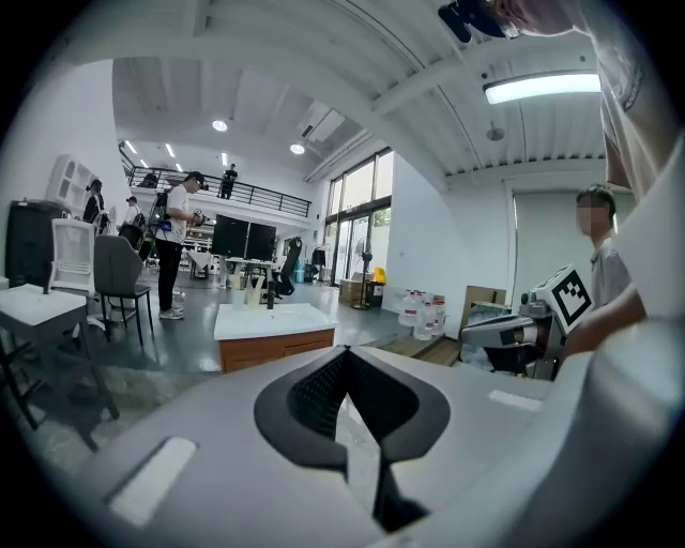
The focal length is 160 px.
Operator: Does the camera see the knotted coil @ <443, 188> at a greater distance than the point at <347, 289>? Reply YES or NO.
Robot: not in view
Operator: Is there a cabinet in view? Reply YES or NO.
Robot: YES
